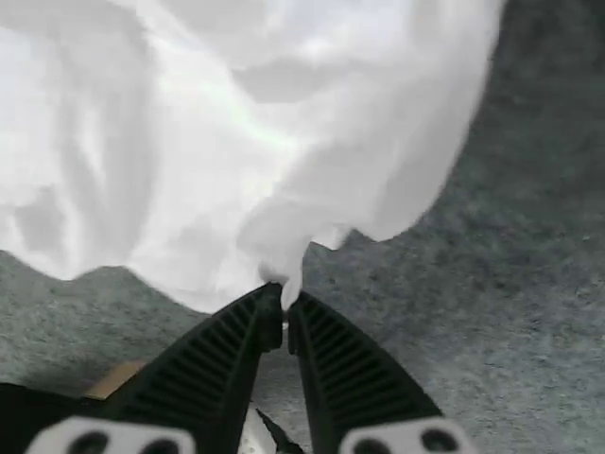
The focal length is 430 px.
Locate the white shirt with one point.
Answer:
(237,142)

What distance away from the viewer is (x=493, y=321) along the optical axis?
8.15 inches

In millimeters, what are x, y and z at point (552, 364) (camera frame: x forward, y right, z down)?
(220, 130, 72)

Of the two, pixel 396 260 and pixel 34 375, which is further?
pixel 34 375

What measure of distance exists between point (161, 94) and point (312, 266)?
0.328 ft

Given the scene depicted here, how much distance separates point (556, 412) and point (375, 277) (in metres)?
0.143

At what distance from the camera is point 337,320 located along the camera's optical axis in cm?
11.3

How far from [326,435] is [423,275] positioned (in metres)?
0.129

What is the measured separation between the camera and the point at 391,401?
0.279 feet

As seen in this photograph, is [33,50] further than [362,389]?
Yes

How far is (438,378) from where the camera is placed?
0.234 meters

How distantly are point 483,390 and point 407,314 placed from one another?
72mm

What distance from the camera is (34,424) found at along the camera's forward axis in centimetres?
26.9

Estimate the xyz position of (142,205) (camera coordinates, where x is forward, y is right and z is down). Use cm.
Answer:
(15.3, -5.6, -0.6)

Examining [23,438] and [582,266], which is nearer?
[582,266]

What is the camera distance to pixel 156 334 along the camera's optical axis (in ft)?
0.779

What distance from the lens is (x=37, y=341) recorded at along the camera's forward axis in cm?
25.1

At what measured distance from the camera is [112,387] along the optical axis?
271 millimetres
